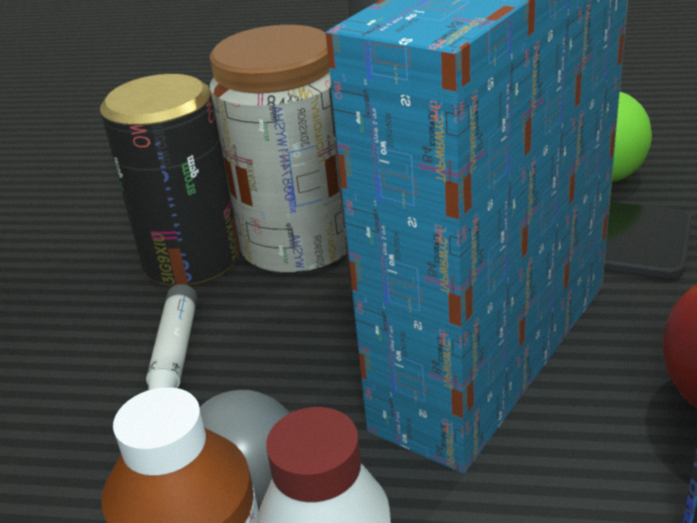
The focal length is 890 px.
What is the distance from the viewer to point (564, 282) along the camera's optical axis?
0.472 meters

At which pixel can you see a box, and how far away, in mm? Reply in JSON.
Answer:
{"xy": [471, 200], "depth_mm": 349}

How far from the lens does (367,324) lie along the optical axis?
0.409 m

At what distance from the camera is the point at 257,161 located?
20.69 inches

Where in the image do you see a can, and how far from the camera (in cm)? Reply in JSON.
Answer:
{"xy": [172, 178], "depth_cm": 52.6}

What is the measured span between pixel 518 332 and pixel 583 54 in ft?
0.441

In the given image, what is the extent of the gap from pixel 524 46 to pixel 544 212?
95 millimetres

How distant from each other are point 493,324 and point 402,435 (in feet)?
0.252

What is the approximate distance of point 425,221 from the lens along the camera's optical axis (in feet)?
1.163

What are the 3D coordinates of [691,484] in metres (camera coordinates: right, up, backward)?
(0.138, -0.089, -0.357)

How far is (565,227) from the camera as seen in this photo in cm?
45.0

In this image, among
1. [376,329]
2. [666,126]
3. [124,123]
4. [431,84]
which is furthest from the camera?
[666,126]

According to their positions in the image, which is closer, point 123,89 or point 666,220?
point 123,89

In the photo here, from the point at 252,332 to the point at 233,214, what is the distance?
0.090 meters

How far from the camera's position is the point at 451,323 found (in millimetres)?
376

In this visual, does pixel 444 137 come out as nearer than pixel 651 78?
Yes

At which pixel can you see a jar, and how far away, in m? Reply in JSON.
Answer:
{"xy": [279, 146], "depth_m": 0.517}

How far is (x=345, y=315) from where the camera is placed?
535 mm

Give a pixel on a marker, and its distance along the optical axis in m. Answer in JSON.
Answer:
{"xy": [172, 338], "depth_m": 0.503}

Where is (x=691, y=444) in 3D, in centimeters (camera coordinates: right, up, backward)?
(16.5, -8.8, -42.8)

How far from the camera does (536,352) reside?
464 millimetres
